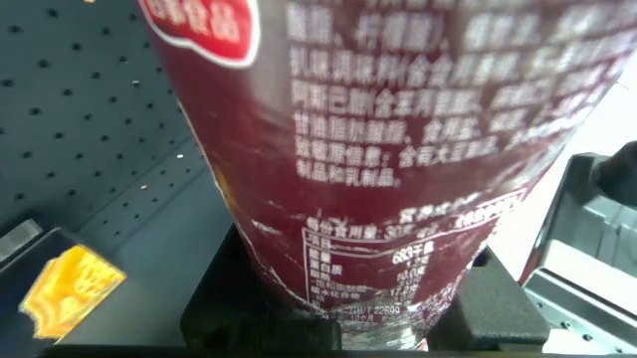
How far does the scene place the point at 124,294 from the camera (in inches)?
11.75

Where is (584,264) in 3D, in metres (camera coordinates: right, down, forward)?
(0.345, 0.105, 0.415)

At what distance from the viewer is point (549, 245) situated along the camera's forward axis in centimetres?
43.6

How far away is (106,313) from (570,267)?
1.737 feet

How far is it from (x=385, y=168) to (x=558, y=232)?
20.93 inches

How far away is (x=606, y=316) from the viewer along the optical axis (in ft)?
1.258

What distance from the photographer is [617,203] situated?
463 mm

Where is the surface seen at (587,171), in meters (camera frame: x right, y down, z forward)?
(0.425, -0.018, 0.506)

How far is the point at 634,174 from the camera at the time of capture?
0.438 meters

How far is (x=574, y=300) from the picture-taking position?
0.398 m

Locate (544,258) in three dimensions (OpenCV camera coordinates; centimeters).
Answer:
(29.9, 9.9, 42.4)

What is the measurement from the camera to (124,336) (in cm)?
28.6

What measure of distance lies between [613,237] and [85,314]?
0.656 m

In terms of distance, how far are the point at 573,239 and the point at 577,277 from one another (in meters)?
0.067

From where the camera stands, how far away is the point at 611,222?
0.473 metres

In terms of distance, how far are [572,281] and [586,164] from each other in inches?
8.57

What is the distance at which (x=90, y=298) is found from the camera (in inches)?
11.11

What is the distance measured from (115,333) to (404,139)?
34.0 cm
